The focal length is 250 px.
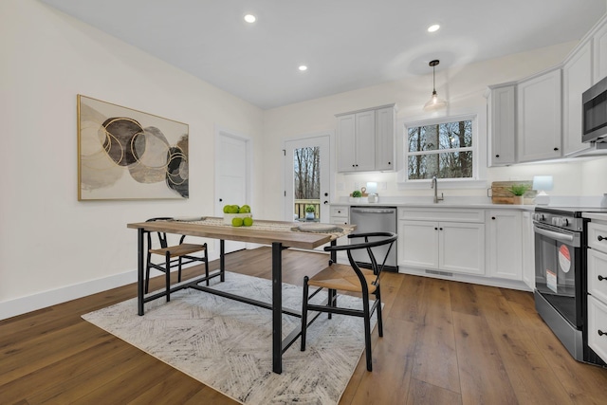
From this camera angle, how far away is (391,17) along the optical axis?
2529mm

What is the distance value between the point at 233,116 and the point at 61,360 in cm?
386

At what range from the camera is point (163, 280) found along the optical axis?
3031 mm

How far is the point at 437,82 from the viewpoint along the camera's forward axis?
11.9 ft

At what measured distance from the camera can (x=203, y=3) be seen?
236 cm

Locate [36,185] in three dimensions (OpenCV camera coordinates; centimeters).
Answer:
(-243, -16, 228)

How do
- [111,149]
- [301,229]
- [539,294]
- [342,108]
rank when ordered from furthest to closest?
[342,108] > [111,149] > [539,294] > [301,229]

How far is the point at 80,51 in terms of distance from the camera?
2.57 m

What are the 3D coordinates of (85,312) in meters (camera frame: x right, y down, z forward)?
(-1.91, 0.97, 2.20)

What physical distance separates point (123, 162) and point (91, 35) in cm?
133

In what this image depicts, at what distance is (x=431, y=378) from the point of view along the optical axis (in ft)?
4.57

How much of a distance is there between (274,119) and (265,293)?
3624mm

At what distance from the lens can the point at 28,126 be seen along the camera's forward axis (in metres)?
2.24

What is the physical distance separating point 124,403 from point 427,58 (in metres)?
4.29

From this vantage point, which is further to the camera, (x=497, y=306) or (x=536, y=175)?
(x=536, y=175)

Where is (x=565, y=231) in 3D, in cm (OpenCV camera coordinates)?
(176, 20, 168)

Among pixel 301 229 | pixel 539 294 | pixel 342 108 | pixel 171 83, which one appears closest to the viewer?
pixel 301 229

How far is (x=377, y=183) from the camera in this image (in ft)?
13.2

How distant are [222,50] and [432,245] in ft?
11.7

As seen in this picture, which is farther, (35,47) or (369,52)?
(369,52)

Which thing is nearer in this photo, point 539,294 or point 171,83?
point 539,294

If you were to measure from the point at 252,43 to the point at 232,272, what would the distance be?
113 inches

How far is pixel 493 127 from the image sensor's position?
3035 millimetres
